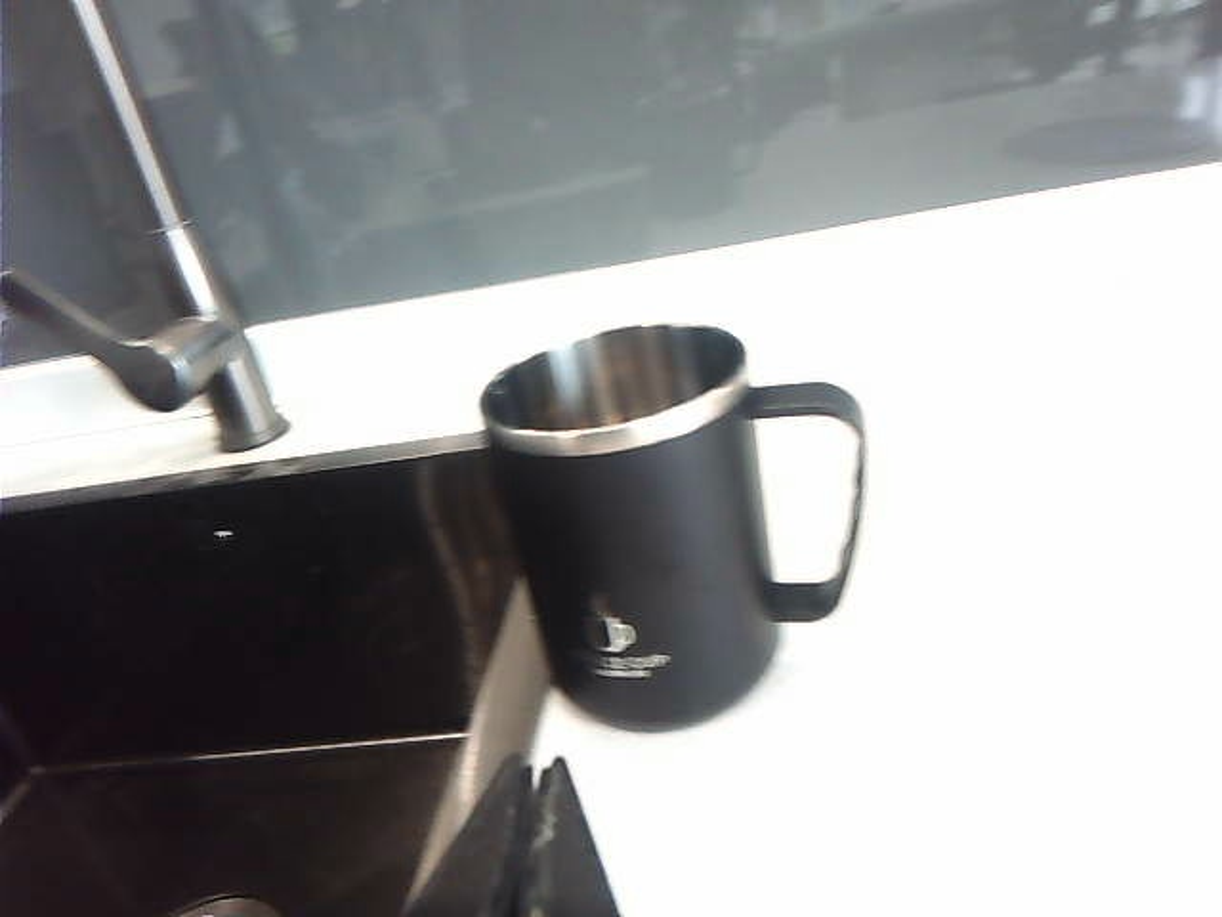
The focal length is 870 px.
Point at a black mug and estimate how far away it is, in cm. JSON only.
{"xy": [621, 438], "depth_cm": 22.5}
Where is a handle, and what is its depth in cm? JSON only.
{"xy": [812, 400], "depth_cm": 24.7}
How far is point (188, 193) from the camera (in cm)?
58.4
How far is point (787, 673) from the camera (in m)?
0.291
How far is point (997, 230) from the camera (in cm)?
55.0
